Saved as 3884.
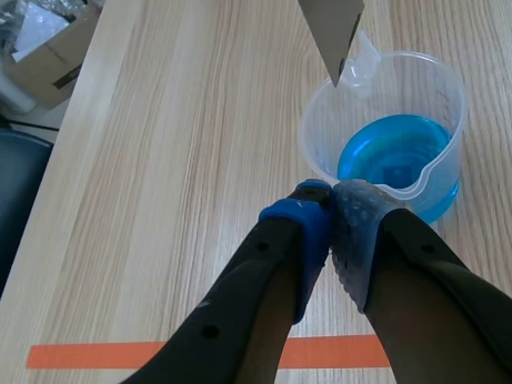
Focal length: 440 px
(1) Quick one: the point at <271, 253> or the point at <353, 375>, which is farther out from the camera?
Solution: the point at <353, 375>
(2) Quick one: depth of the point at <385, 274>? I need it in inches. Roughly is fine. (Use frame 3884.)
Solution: 4 inches
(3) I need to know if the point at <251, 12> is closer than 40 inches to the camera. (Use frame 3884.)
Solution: yep
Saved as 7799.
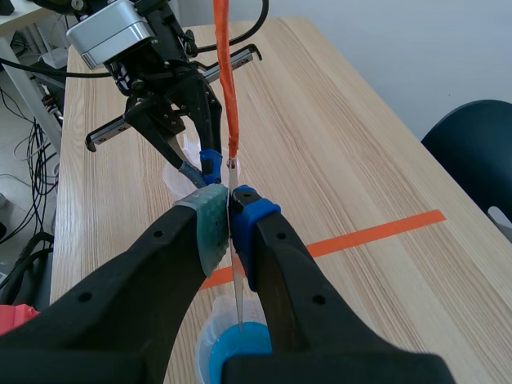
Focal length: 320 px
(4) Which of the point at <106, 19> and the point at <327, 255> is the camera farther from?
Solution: the point at <327, 255>
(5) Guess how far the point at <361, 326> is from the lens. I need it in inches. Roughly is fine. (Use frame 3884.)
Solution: 11 inches
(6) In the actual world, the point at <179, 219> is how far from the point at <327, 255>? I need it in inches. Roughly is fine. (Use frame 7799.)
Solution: 14 inches
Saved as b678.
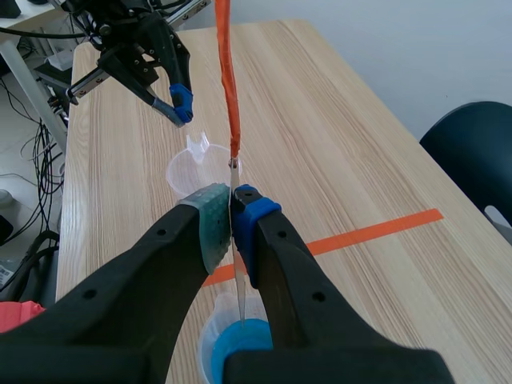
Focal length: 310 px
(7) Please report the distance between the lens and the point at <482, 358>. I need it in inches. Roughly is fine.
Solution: 14 inches
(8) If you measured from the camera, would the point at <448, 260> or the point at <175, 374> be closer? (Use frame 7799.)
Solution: the point at <175, 374>
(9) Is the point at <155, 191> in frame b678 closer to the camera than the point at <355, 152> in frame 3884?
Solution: nope
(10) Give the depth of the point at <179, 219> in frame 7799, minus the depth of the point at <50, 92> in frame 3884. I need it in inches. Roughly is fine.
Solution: -80 inches
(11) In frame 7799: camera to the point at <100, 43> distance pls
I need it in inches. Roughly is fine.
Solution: 8 inches
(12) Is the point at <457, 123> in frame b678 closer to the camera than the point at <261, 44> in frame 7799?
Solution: yep
